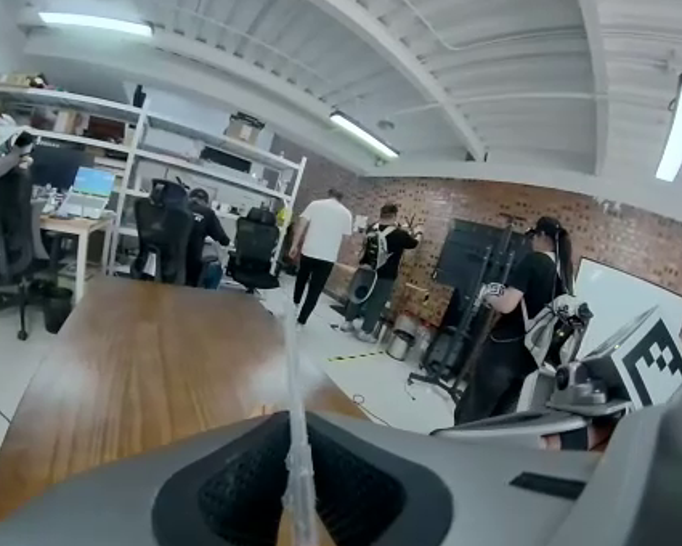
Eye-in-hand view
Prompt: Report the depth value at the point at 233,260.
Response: 2.51m.

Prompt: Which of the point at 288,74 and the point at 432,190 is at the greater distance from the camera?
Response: The point at 432,190.

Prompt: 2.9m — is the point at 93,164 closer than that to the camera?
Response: Yes.

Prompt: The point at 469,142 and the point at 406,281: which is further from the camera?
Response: The point at 406,281.

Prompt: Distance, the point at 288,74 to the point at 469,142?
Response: 2.43m.

